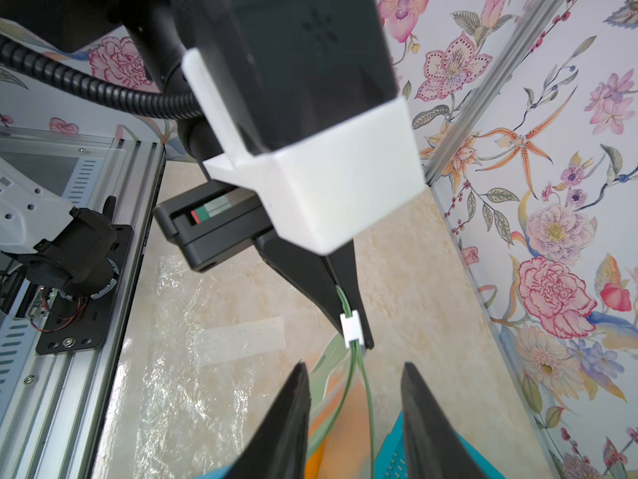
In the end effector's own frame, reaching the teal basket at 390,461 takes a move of 3.8cm to the right, 31.3cm down and 12.1cm forward.
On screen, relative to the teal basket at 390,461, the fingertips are higher.
